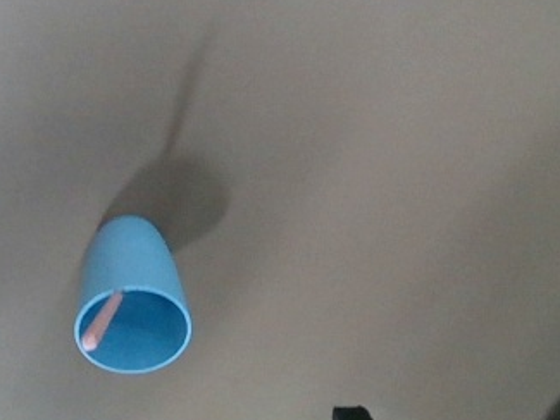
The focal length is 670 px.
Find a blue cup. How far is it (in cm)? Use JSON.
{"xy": [130, 260], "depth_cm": 45.2}
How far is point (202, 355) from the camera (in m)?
0.61
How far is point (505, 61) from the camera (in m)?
0.49
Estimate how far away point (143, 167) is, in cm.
50.5
